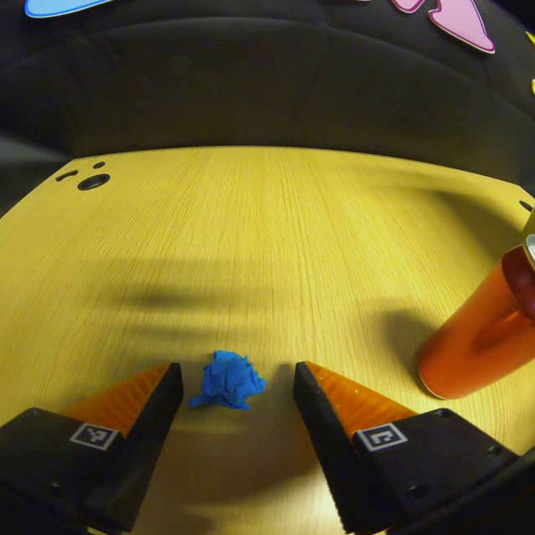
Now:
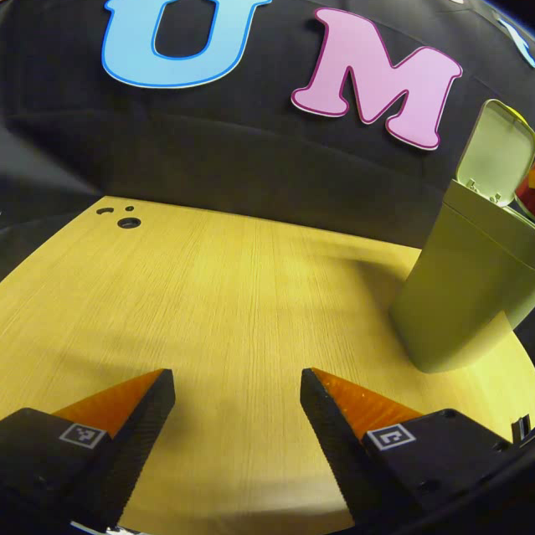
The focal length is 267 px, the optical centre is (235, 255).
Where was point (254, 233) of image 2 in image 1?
[283, 168]
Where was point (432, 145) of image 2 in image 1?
[488, 48]
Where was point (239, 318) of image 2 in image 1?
[288, 326]
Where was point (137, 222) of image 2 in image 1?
[106, 178]
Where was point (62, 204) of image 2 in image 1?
[24, 182]
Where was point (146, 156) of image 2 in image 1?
[102, 89]
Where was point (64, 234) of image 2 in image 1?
[13, 219]
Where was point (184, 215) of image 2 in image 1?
[176, 160]
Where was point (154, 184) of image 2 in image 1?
[123, 125]
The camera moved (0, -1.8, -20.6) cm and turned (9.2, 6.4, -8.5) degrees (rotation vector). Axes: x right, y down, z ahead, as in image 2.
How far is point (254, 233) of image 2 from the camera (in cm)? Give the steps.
Match in image 1: (283, 168)
Lens distortion: too large to triangulate
Estimated depth ≈ 60.5 cm
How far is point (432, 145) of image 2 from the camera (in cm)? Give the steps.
Match in image 1: (488, 48)
Lens distortion: too large to triangulate
Estimated depth ≈ 41.8 cm
